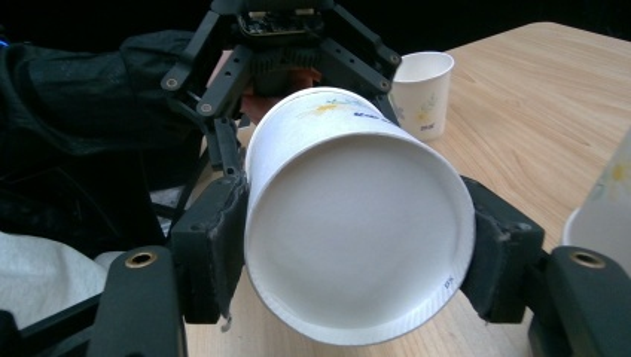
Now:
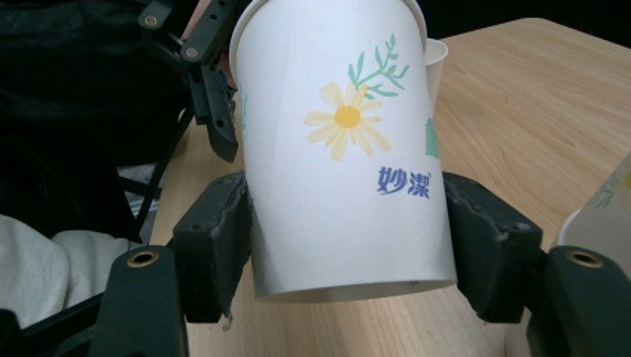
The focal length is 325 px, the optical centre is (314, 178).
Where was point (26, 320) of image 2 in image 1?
hidden
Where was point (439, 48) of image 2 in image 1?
[445, 60]
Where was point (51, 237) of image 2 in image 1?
[94, 258]
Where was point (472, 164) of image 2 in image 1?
[486, 169]
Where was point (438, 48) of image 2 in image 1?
[444, 60]
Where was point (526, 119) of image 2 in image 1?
[538, 122]
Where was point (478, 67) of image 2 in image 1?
[488, 75]
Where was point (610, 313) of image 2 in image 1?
on the gripper
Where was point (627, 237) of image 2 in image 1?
[618, 225]
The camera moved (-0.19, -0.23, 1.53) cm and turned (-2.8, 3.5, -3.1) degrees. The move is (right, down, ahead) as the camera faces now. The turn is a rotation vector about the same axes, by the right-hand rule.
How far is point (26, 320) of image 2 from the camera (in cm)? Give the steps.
Same point in image 1: hidden, so can't triangulate
Depth ≈ 23.5 cm
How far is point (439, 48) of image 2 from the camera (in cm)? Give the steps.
Same point in image 1: (445, 60)
Lens distortion: small
Corrected for the turn = (445, 60) rotated by (2.8, -3.5, 3.1) degrees = (431, 51)
Shift in x = 431 - 439 = -8 px, too small to triangulate
Depth ≈ 32.7 cm
